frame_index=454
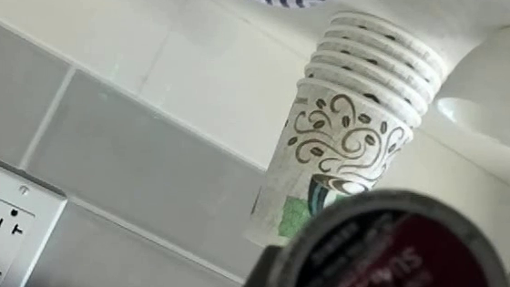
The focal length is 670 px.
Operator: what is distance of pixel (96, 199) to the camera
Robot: 56.8 cm
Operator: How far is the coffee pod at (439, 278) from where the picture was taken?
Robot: 13.9 cm
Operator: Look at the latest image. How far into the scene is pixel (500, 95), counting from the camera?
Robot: 34.4 cm
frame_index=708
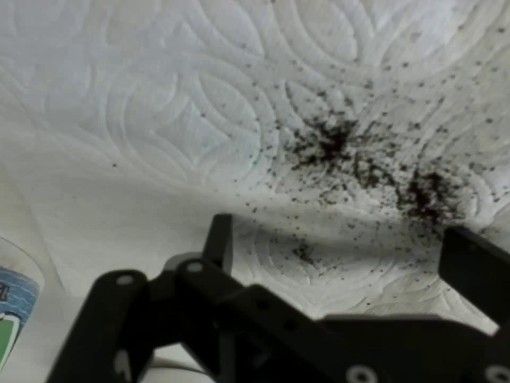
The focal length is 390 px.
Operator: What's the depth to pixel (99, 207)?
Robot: 17.3 cm
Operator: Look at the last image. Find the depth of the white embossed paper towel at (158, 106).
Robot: 13.2 cm
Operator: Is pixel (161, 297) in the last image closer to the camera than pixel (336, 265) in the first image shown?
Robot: yes
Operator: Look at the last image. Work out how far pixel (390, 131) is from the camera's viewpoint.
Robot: 12.6 cm
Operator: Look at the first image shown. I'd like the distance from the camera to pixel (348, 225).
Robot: 14.3 cm
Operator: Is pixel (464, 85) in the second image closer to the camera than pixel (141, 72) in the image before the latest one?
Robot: yes
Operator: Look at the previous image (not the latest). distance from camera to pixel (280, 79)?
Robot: 61.1 cm
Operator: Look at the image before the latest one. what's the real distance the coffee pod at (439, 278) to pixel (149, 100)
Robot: 46.2 cm
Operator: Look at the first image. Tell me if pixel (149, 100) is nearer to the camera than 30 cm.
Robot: no
